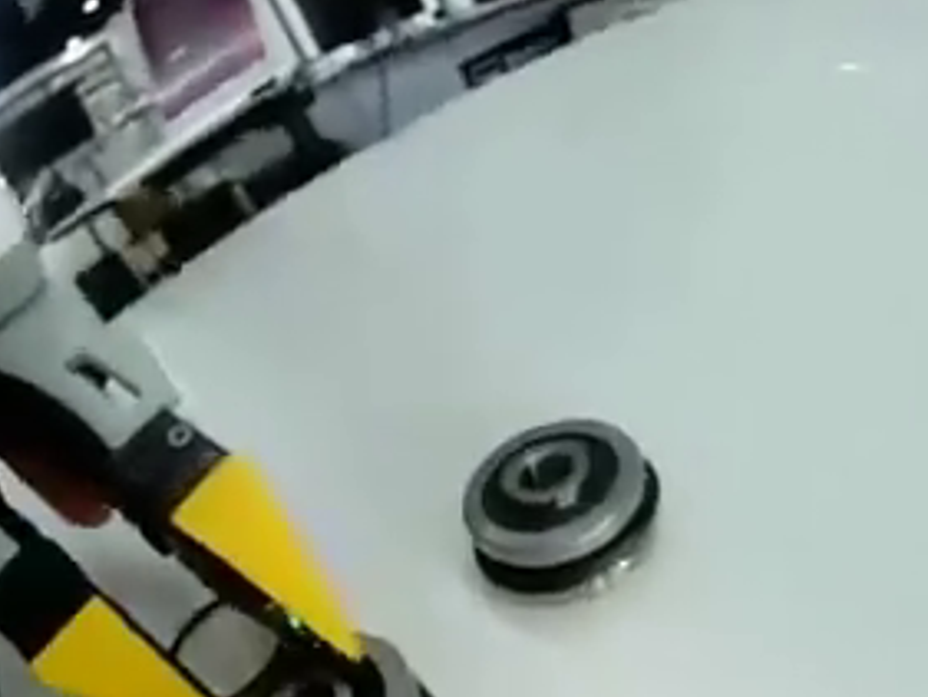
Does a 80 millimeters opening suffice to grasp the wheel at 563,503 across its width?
Yes.

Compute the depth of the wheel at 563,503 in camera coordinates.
142 millimeters.

